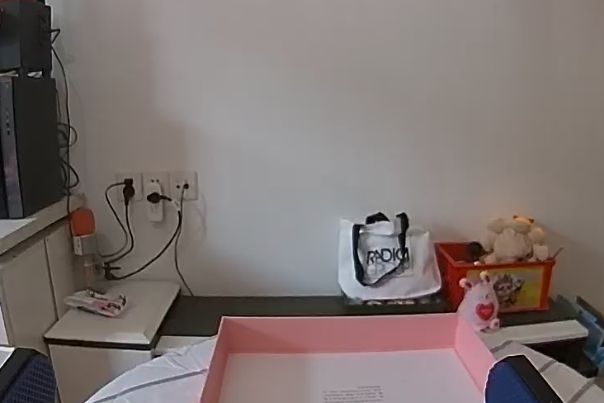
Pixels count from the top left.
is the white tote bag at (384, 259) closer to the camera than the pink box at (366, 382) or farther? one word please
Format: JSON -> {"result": "farther"}
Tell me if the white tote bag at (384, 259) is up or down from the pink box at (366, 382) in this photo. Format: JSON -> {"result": "up"}
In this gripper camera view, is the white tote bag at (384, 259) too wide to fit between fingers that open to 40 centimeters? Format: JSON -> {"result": false}
